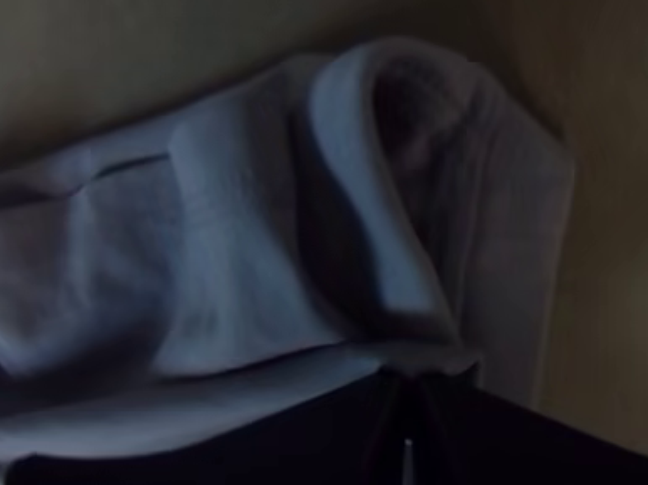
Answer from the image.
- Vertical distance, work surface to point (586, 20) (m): 0.00
